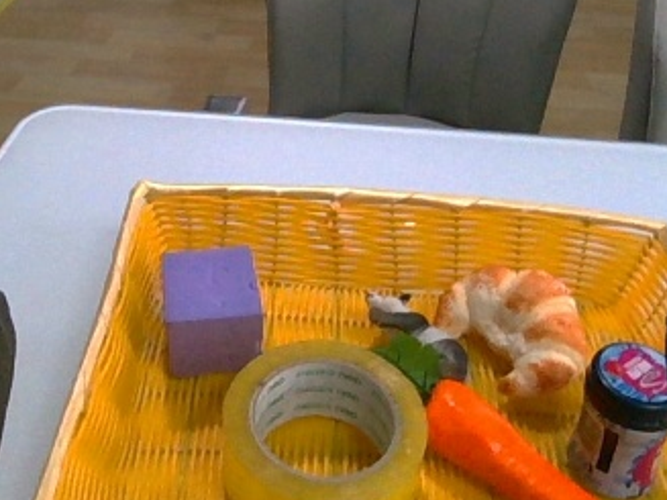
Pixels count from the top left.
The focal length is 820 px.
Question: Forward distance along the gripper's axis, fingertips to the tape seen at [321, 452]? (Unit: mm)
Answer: Approximately 248 mm

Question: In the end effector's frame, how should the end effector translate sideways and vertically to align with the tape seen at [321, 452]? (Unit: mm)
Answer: Right 28 mm, down 320 mm

